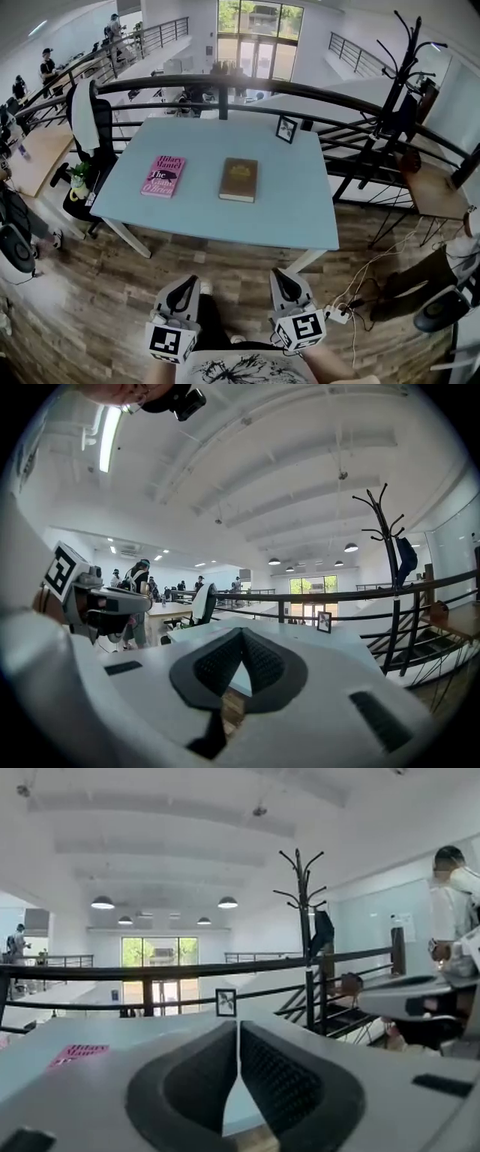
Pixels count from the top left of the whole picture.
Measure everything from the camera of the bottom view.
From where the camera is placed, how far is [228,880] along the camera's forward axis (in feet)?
18.161

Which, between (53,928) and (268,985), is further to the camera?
(53,928)

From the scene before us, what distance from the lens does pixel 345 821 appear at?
2.712 metres

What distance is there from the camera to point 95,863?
12.538 ft

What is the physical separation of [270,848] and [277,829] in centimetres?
73.2

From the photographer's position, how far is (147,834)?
3.293 meters

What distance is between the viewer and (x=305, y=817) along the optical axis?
305.3cm

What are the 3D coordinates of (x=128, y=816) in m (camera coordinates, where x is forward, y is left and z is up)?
(2.691, 2.122, 2.621)

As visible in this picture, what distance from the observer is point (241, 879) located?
5.536 meters

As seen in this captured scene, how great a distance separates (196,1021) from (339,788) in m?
3.792

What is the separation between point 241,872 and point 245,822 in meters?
1.951

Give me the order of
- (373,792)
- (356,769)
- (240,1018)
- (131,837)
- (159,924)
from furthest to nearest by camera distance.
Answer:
(159,924) > (131,837) > (373,792) > (356,769) > (240,1018)

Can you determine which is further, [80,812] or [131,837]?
[131,837]

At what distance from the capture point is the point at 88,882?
439.1 cm

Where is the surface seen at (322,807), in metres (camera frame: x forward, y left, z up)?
(2.703, -1.566, 2.716)

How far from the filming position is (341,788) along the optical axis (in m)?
2.221

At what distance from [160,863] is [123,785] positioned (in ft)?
7.751

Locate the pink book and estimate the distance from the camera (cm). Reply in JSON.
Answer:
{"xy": [84, 1053], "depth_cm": 56.9}
